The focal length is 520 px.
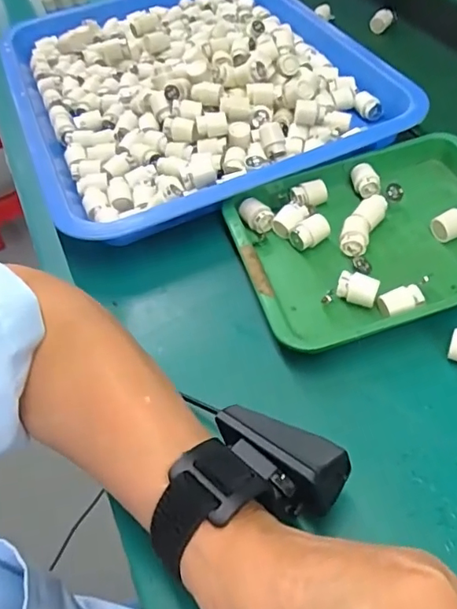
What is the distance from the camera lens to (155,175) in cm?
44.7

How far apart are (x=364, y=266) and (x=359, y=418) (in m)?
0.12

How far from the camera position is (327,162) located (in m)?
0.42

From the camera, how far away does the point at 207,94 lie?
0.47 m

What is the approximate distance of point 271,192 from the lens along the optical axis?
1.368ft

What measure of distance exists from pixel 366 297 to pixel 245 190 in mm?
131

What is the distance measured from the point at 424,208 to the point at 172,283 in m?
0.21

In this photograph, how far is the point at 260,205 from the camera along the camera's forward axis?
0.41 metres

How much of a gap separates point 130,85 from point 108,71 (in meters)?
0.04

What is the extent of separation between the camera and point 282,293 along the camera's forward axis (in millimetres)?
379

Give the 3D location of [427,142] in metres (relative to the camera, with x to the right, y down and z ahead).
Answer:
(0.172, -0.141, 0.428)

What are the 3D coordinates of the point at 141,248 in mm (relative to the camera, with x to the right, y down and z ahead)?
(-70, -47, 426)

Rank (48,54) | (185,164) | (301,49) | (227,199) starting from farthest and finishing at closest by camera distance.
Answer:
(48,54)
(301,49)
(185,164)
(227,199)

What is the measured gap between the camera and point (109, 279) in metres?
0.41

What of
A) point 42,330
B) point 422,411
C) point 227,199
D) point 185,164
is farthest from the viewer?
point 185,164

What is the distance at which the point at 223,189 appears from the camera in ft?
1.32

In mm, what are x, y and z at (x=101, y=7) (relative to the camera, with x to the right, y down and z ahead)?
(-170, -397, 677)

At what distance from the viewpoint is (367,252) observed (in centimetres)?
38.9

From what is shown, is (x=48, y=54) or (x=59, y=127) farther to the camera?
(x=48, y=54)

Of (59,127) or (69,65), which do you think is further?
(69,65)

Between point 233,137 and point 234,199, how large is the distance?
0.08 metres

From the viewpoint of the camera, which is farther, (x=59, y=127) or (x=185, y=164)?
(x=59, y=127)

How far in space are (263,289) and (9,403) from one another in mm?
167
